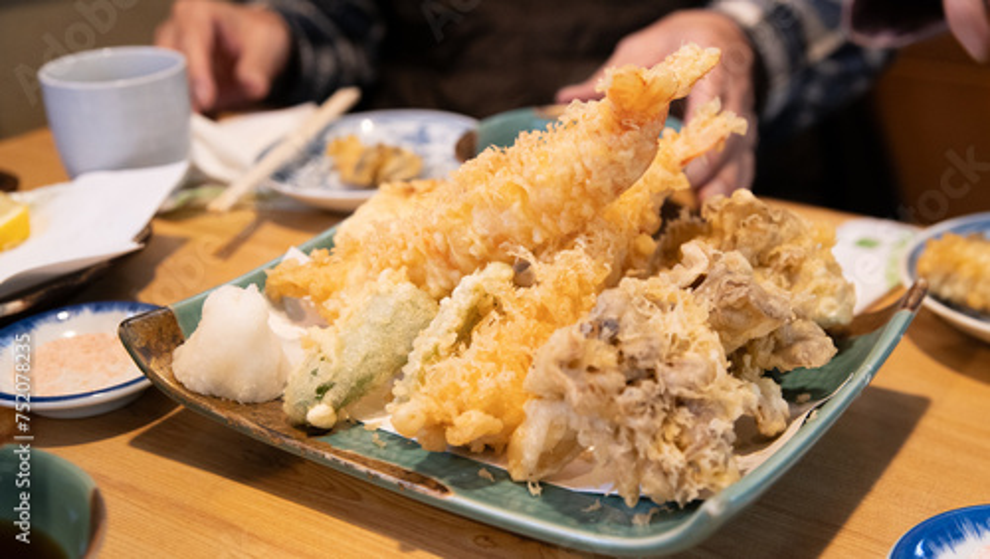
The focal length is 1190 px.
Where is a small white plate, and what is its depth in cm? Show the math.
Location: (371, 131)
Edge pixels: (272, 187), (474, 119)
Apparent size = √((474 − 272)² + (187 − 119)²) = 213 px
True size ≈ 12.5 cm
Depth = focal length × true size ÷ apparent size = 1190 × 12.5 ÷ 213 = 69.8 cm
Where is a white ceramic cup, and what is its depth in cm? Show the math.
Location: (117, 108)
Edge pixels: (46, 106), (189, 110)
Apparent size = √((189 − 46)² + (110 − 106)²) = 143 px
True size ≈ 7.4 cm
Depth = focal length × true size ÷ apparent size = 1190 × 7.4 ÷ 143 = 61.6 cm
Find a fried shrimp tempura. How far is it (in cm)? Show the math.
Location: (513, 193)
Edge pixels: (276, 296), (715, 62)
Apparent size = √((715 − 276)² + (296 − 62)²) = 497 px
True size ≈ 18.5 cm
Depth = focal length × true size ÷ apparent size = 1190 × 18.5 ÷ 497 = 44.3 cm
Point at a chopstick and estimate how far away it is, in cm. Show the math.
Location: (286, 149)
Edge pixels: (210, 211), (359, 90)
Apparent size = √((359 − 210)² + (211 − 90)²) = 192 px
True size ≈ 10.7 cm
Depth = focal length × true size ÷ apparent size = 1190 × 10.7 ÷ 192 = 66.3 cm
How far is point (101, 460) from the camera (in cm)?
45.5
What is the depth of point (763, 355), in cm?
43.1
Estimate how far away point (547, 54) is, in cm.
79.9
